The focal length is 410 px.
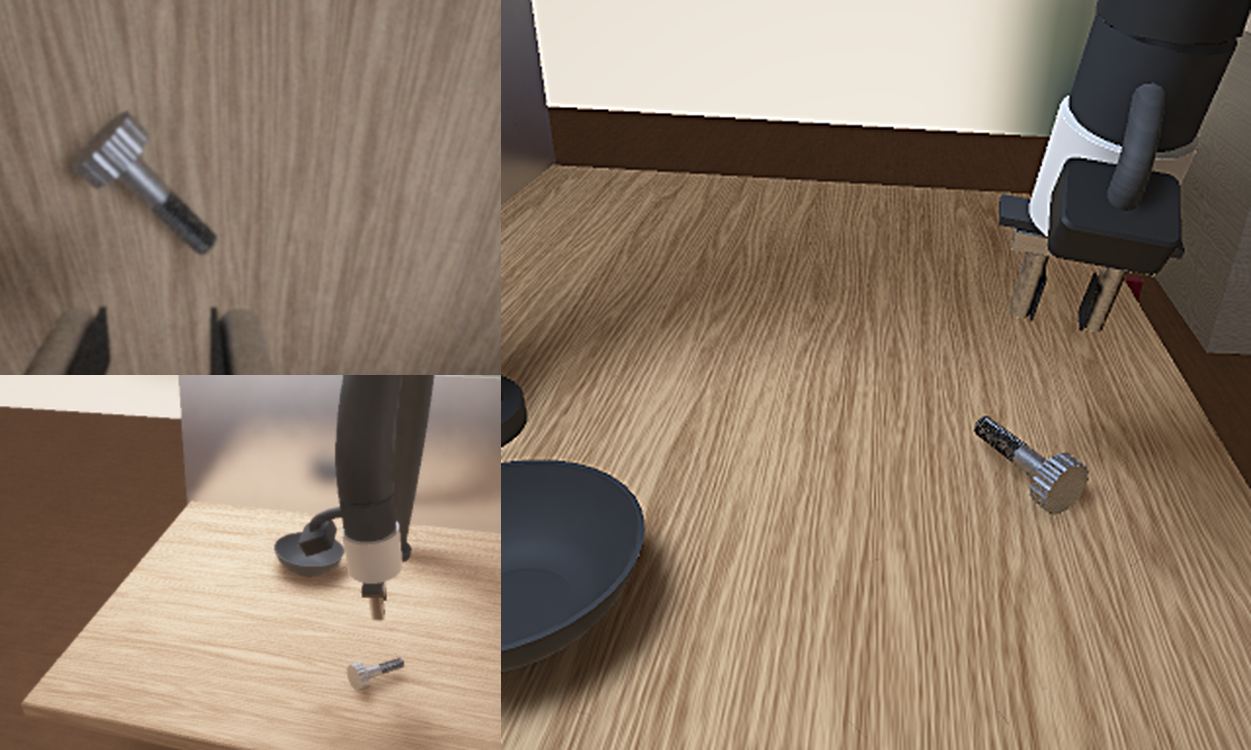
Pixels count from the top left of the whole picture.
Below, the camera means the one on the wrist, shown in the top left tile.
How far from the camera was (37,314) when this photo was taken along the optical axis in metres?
0.248

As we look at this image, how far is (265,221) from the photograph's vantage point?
10.02 inches

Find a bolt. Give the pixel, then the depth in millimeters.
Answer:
(139, 178), 196 millimeters

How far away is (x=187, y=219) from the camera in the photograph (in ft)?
0.701

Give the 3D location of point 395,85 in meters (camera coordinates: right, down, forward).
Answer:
(0.074, -0.052, 0.235)

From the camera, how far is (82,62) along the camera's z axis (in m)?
0.193

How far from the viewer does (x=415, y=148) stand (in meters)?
0.255

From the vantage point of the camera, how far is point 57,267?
9.29 inches

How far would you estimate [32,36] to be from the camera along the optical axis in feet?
0.601

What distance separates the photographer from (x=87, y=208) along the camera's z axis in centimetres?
22.4

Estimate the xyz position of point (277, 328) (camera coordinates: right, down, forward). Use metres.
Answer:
(0.019, 0.105, 0.298)
